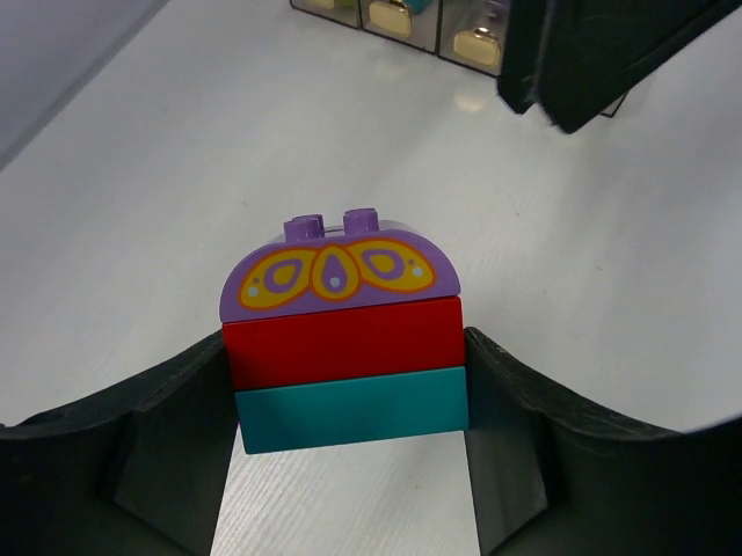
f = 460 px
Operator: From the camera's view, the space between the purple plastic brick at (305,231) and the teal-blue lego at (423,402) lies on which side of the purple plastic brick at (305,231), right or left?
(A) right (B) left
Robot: A
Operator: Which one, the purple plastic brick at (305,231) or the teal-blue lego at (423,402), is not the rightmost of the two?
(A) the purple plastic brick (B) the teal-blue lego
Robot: A
